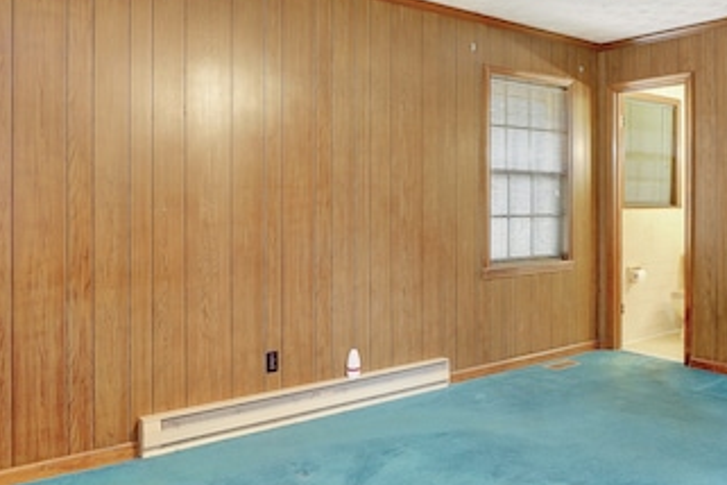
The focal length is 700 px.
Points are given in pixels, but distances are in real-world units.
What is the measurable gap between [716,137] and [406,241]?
2452 millimetres

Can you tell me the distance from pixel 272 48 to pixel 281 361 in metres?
1.79

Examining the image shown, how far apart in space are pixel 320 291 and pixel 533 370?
6.08 feet

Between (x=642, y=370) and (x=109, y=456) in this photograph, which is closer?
(x=109, y=456)

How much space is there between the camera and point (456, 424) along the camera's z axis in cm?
397

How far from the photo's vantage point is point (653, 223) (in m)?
6.24

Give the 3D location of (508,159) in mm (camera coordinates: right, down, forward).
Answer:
(1112, -633, 5182)

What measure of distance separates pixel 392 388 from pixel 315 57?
2.11 m

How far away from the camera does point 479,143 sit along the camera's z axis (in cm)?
493

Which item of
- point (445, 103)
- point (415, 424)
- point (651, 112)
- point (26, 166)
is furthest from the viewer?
point (651, 112)

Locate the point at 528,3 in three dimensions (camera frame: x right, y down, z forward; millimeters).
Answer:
(1111, -1601, 4478)

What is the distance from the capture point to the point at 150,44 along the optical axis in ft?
11.9

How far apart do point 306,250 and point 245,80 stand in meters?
1.04

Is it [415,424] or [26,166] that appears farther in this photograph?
[415,424]

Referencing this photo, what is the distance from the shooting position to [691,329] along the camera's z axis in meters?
5.10

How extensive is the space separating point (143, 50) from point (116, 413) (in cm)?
180

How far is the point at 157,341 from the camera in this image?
373cm

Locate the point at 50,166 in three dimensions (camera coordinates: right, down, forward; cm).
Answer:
(-144, -36, 342)

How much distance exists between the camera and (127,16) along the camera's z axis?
3.55 m

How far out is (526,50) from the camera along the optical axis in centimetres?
517

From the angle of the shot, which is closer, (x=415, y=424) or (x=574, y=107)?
(x=415, y=424)

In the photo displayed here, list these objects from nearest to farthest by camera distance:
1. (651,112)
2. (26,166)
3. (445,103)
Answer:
(26,166) < (445,103) < (651,112)

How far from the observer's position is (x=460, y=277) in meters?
4.90
